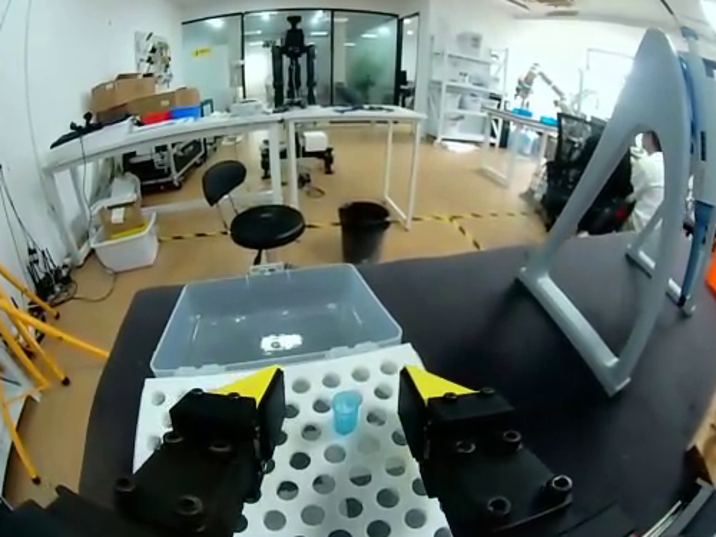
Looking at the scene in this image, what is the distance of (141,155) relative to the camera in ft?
6.92

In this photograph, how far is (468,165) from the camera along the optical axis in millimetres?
3312

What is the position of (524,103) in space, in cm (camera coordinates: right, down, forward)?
(197.2, -187.1, 276.5)

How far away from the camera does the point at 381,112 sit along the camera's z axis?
1.50m

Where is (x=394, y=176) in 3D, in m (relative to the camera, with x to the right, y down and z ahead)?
(0.354, -0.867, 2.791)

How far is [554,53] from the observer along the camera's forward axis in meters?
3.52

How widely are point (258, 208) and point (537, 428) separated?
4.354 feet

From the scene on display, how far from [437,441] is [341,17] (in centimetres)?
597.9

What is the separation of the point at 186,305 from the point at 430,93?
4.82 m

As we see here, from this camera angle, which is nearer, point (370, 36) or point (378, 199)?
point (378, 199)

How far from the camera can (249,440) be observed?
7.2 centimetres

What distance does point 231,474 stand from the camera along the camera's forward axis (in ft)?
0.19

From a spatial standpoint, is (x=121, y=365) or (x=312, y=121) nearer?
(x=121, y=365)

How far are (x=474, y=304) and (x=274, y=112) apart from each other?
1569 mm

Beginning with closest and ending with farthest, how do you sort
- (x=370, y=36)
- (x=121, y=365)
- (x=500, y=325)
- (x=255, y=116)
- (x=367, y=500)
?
(x=367, y=500)
(x=121, y=365)
(x=500, y=325)
(x=255, y=116)
(x=370, y=36)

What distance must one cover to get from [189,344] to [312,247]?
1.60 m

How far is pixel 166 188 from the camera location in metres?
2.46

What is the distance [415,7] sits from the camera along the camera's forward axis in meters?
3.50

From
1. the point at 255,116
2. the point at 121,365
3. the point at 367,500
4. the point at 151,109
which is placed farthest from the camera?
the point at 151,109

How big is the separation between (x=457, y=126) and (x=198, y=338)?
186.37 inches

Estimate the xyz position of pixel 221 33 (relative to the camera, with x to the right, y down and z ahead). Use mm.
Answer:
(-2324, -4085, 3710)

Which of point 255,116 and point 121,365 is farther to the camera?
point 255,116

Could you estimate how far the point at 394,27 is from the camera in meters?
4.28
